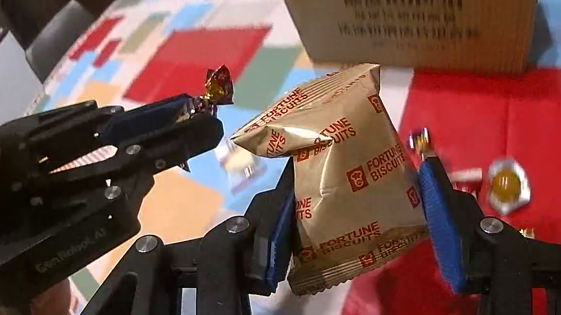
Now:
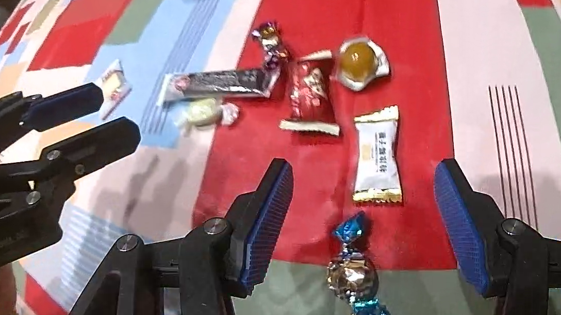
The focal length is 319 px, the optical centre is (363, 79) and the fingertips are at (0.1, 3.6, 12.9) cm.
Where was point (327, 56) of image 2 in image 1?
[477, 173]
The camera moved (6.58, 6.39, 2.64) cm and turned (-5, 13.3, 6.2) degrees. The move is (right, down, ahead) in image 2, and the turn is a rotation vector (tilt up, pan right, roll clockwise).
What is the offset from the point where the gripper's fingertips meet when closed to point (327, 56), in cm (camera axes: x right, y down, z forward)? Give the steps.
In image 1: (477, 173)
Lens distortion: too large to triangulate
Depth ≈ 22.1 cm
Right of the camera = (x - centre x) · depth / focal length = (327 - 363) · 22.1 / 319 = -2.5 cm
Down from the camera = (y - centre y) · depth / focal length = (56 - 79) · 22.1 / 319 = -1.6 cm
From the fingertips = (right, down, depth) - fingertips = (-2.5, -1.6, 22.1) - (0.1, 3.6, 12.9) = (-2.6, -5.2, 9.2) cm
Between the fingers? no
